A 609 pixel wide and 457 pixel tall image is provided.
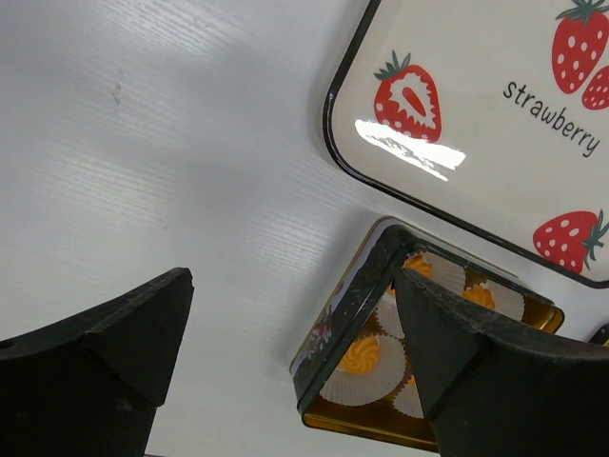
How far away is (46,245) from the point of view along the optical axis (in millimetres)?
244

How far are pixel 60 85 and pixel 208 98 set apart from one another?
83 mm

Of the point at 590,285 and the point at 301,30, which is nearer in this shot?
the point at 301,30

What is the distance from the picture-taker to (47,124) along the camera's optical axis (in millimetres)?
217

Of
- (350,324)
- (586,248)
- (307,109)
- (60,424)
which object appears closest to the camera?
(60,424)

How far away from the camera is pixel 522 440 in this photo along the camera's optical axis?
68 millimetres

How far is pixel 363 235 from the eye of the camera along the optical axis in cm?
29.3

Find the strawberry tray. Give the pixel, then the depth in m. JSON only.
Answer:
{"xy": [476, 143], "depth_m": 0.278}

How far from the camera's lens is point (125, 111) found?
0.733 feet

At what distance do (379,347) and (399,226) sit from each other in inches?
4.53

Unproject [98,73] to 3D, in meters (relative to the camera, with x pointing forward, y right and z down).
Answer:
(0.212, -0.120, -0.092)

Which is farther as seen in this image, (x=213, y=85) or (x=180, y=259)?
(x=180, y=259)

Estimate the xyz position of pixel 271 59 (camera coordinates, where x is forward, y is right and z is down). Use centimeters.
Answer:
(22.9, -2.2, -10.7)

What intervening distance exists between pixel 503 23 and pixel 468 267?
167 millimetres

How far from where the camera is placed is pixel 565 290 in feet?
1.200

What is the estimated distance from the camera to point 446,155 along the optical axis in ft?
0.909

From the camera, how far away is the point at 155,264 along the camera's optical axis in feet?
0.872

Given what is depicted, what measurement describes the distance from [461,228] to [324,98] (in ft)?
0.488
